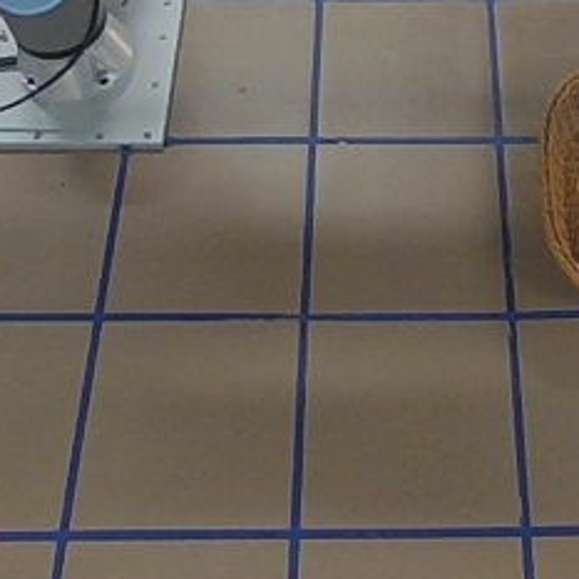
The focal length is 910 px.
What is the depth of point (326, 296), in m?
1.08
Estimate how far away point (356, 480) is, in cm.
97.5
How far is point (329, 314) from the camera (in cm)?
106.6
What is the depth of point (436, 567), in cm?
92.9
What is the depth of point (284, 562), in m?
0.93
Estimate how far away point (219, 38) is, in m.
1.27
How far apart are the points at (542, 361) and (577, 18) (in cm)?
50.5
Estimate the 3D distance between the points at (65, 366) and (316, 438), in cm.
30.0
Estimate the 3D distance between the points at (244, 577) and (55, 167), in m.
0.56
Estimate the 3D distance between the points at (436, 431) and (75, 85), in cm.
62.4
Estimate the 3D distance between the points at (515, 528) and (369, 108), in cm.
55.1
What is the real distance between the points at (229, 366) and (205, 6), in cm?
53.8
